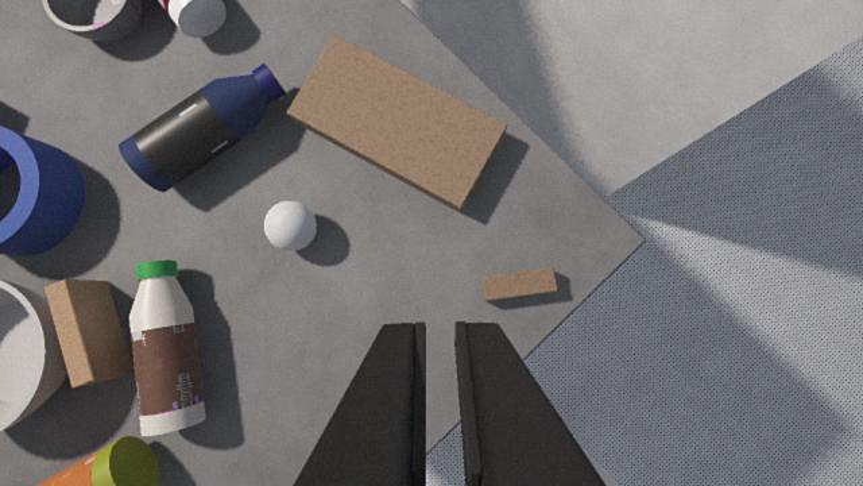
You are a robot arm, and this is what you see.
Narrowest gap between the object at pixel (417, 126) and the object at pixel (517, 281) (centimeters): 6
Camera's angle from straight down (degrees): 7
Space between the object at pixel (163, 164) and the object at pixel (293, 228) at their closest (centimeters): 7
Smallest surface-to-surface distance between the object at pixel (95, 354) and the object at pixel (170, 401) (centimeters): 2
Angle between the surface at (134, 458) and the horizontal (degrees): 90
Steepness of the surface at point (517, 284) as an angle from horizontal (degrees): 0
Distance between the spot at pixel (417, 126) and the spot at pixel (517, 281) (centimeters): 16
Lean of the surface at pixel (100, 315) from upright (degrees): 0
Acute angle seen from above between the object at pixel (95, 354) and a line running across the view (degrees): 69
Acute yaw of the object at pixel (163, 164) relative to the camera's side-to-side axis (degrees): 35
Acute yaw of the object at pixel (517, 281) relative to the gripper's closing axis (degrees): 7
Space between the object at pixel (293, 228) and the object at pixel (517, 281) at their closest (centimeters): 15
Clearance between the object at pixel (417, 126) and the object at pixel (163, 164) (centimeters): 1
